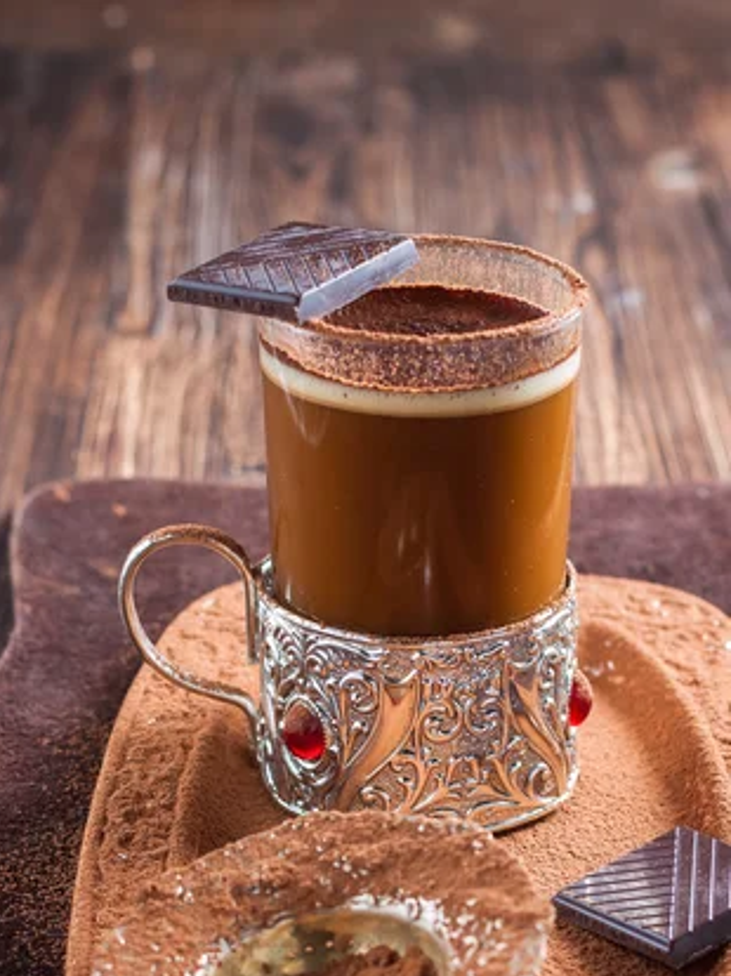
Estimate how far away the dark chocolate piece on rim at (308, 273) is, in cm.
62.9
